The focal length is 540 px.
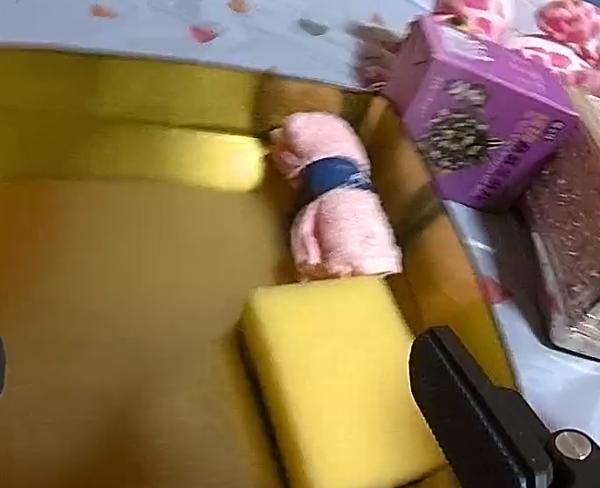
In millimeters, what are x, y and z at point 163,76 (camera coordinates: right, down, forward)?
(-81, -100, 307)

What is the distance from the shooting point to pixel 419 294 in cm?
29.6

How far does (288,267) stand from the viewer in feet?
0.955

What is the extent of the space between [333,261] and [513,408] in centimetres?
18.1

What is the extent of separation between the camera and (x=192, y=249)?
0.914 ft

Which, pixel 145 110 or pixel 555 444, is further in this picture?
pixel 145 110

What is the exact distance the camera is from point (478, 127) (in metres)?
0.328

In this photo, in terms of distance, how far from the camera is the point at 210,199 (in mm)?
305

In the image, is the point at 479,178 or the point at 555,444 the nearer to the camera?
the point at 555,444

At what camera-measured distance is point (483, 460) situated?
0.086 meters

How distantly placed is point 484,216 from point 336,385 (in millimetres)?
215

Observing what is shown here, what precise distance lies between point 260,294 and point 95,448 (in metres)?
0.097

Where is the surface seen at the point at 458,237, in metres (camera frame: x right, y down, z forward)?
(0.081, -0.002, 0.268)

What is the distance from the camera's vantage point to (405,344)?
9.48 inches

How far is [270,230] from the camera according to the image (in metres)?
0.305

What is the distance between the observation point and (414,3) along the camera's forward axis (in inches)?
24.27

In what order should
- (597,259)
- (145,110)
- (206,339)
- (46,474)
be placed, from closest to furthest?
(46,474) < (206,339) < (597,259) < (145,110)

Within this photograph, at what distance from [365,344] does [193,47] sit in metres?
0.285

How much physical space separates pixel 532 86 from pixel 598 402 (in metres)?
0.205

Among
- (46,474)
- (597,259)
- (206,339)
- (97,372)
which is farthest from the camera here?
(597,259)

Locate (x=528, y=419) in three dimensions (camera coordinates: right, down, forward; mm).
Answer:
(41, 31, 85)

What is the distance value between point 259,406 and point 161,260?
0.090 metres
